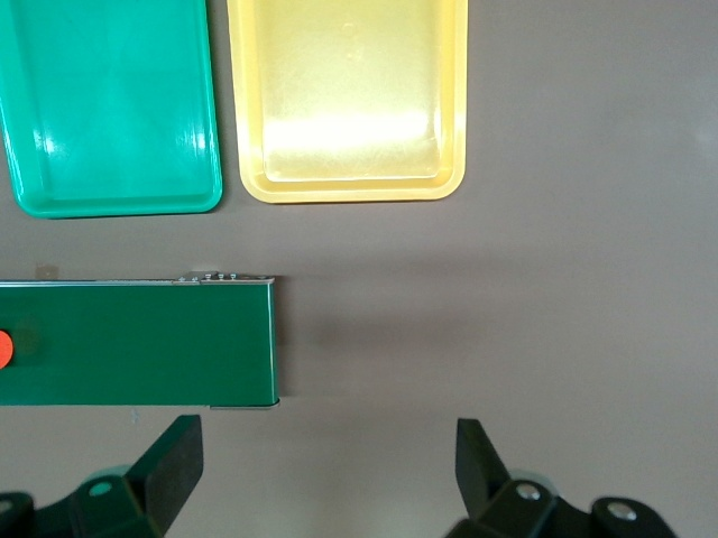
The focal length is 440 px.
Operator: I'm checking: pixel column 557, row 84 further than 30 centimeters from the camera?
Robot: Yes
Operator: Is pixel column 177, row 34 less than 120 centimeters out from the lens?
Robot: Yes
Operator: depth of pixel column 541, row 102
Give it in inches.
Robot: It's roughly 20.3 inches from the lens.
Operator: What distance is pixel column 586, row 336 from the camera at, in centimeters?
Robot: Maybe 57.1 centimeters.
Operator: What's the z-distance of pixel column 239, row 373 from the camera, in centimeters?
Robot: 51.3 centimeters, roughly.
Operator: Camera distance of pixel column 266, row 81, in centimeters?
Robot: It's about 51.4 centimeters away.
